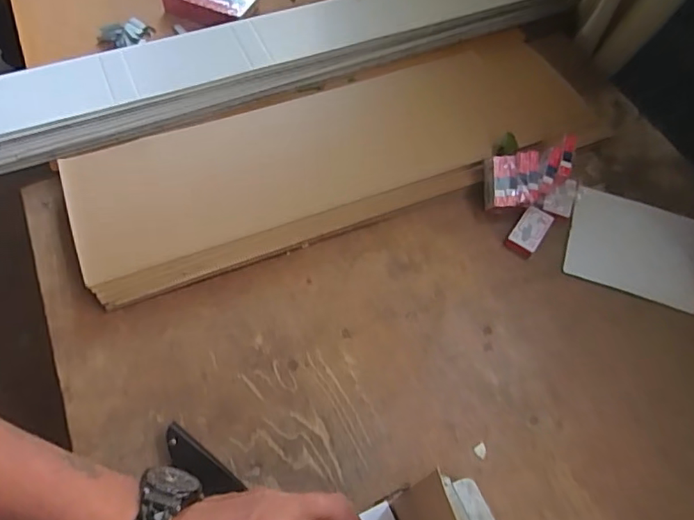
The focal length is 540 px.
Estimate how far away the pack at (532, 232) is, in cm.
71.7
